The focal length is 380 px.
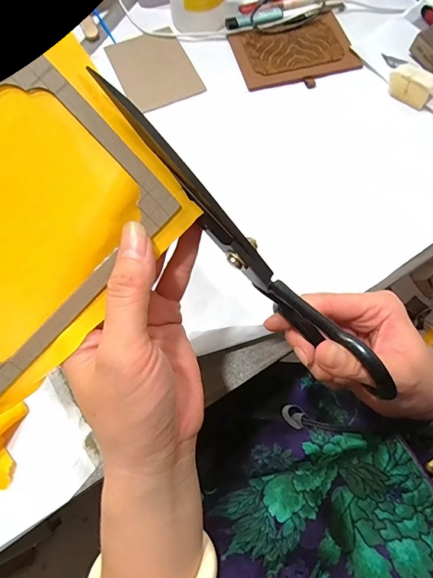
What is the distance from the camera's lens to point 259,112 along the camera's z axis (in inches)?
19.38

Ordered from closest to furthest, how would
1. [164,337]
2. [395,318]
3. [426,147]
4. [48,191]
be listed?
1. [48,191]
2. [164,337]
3. [395,318]
4. [426,147]

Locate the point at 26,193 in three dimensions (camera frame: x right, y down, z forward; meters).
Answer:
(-0.087, -0.044, 0.173)

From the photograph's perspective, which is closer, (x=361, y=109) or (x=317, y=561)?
(x=317, y=561)

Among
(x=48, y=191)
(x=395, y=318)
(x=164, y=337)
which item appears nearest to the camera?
(x=48, y=191)

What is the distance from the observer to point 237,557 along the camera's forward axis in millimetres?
249

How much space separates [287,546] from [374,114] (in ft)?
1.611

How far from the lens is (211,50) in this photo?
51.6 cm

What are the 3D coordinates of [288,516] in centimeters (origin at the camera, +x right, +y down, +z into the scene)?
(5.3, 16.7, 27.8)

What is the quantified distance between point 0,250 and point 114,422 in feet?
0.316

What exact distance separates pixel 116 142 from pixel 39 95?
36 mm

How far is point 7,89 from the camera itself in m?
0.159

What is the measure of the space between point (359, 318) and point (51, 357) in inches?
7.69

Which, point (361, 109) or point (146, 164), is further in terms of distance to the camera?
point (361, 109)

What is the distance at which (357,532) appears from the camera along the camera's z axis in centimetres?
22.0

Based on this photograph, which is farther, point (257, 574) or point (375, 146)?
point (375, 146)

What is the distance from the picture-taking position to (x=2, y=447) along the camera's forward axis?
0.334 metres

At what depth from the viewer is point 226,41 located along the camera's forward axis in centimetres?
52.1

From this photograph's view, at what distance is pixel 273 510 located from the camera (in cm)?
28.8

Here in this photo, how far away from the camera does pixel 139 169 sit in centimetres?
18.3

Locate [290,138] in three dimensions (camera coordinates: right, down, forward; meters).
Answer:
(0.099, -0.200, 0.503)

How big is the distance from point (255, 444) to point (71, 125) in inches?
13.62

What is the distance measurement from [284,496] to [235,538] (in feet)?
0.157
